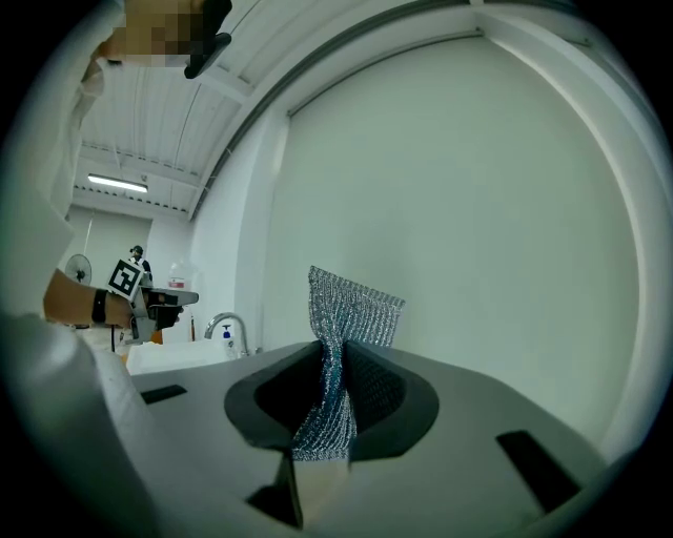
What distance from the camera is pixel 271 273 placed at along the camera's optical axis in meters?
0.765

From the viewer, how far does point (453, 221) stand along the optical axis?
34.2 centimetres

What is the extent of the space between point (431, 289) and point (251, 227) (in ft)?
2.799

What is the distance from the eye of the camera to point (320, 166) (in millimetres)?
675

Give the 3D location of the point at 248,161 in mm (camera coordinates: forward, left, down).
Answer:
(904, 601, -720)

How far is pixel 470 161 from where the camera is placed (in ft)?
1.036

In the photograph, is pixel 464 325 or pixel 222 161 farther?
pixel 222 161

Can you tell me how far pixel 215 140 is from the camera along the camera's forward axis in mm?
1396

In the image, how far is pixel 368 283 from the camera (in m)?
0.458

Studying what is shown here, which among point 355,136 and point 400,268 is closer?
point 400,268

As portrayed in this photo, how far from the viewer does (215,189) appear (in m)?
1.625

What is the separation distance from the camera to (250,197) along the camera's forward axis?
31.04 inches

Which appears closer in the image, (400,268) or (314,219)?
(400,268)

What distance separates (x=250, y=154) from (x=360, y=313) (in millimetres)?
1294

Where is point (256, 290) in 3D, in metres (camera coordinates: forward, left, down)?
(0.775, 0.416, 0.132)

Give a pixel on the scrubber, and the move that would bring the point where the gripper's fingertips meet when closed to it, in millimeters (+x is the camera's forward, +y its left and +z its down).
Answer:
[350, 302], offset (9, -18, -26)

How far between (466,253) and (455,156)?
0.959 feet

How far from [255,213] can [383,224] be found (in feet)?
2.304
